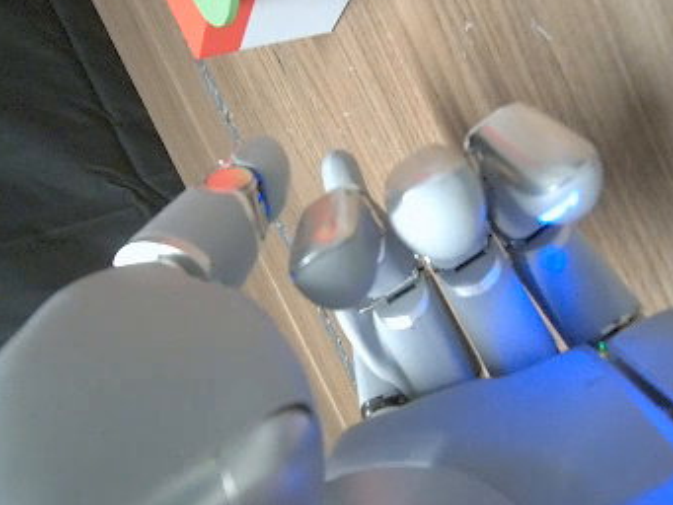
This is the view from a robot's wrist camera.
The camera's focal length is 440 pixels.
1. What's farther from the viewpoint: the spot at pixel x=421, y=81 or the spot at pixel x=174, y=117?
the spot at pixel x=174, y=117
2. Find the distance between the spot at pixel x=448, y=48 and the spot at pixel x=421, y=81. Measure in inches. No need to be exact.
1in
3. How far is the spot at pixel x=421, y=46 from where the picture was taken? Measure in inches. No need to be exact.
8in
4. What is the distance between the camera and the spot at pixel x=504, y=290? Measure in inches. No need to be exact.
4in
5. What distance is the spot at pixel x=332, y=123 from the camera at? Measure in inches. No need to be exact.
12in
6. Using depth, how far is the spot at pixel x=504, y=290 from the spot at pixel x=419, y=99? Measure in inches. No need to be exact.
6in
7. Is it more than 6in from the camera to the spot at pixel x=448, y=48? Yes or no?
yes
8. The spot at pixel x=419, y=99 — depth? Measure in inches. No need to be exact.
9in
